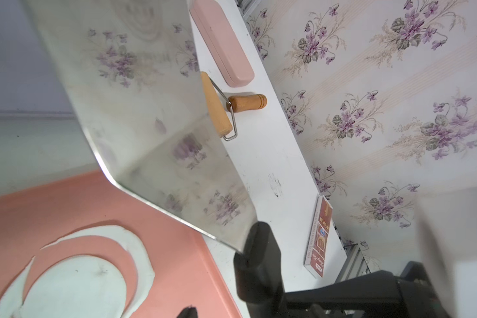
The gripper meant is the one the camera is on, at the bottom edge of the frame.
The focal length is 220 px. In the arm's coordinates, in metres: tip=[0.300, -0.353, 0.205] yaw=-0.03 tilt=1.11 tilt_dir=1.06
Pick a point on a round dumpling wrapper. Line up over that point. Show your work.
Round dumpling wrapper: at (73, 301)
Going straight down, the gripper lands at: (125, 308)
Offset right in the image ~ -0.044 m
Offset up in the image ~ 0.007 m
Image right, in the arm's axes = (cos(yaw), sin(yaw)) = (cos(-0.03), sin(-0.03)) = (1.000, -0.030)
Image up, in the arm's axes = (-sin(yaw), cos(yaw)) = (0.030, 1.000)
Move = offset right * image right + offset up * image up = -0.044 * (1.000, -0.030) + 0.007 * (0.030, 1.000) = (-0.044, 0.008) m
Goal = tip + move = (0.300, -0.353) + (-0.044, 0.008) = (0.256, -0.345) m
Distance to move = sqrt((-0.044)**2 + 0.008**2) = 0.045 m
Already lined up (within 0.02 m)? 0.045 >= 0.02, so no
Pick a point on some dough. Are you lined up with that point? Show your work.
Dough: at (142, 266)
Going straight down, the gripper lands at: (125, 308)
Offset right in the image ~ 0.007 m
Offset up in the image ~ 0.039 m
Image right, in the arm's axes = (cos(yaw), sin(yaw)) = (cos(-0.03), sin(-0.03)) = (1.000, -0.030)
Image up, in the arm's axes = (-sin(yaw), cos(yaw)) = (0.030, 1.000)
Move = offset right * image right + offset up * image up = 0.007 * (1.000, -0.030) + 0.039 * (0.030, 1.000) = (0.008, 0.039) m
Goal = tip + move = (0.300, -0.353) + (0.008, 0.039) = (0.308, -0.314) m
Distance to move = sqrt(0.008**2 + 0.039**2) = 0.040 m
Lined up (within 0.02 m)? 0.040 >= 0.02, so no
